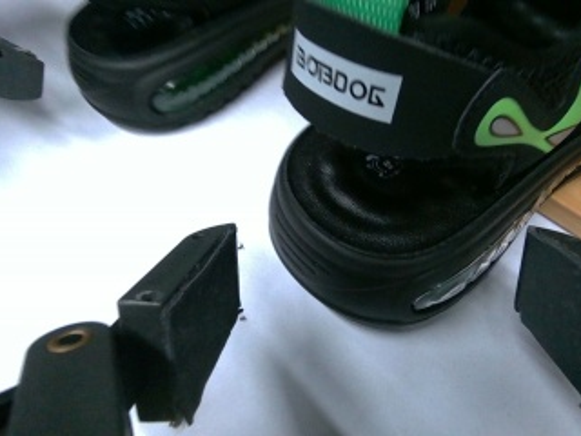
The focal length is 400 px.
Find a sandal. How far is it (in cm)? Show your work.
Position in the image: (167, 59)
Opposite edges: (71, 65), (267, 65)
Apparent span = 267 - 71 = 196 px
True span ≈ 7.8 cm
Distance from the camera = focal length * true span / apparent span = 400 * 7.8 / 196 = 15.9 cm
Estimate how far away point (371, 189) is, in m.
0.113
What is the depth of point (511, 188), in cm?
11.1
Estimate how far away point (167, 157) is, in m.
0.162
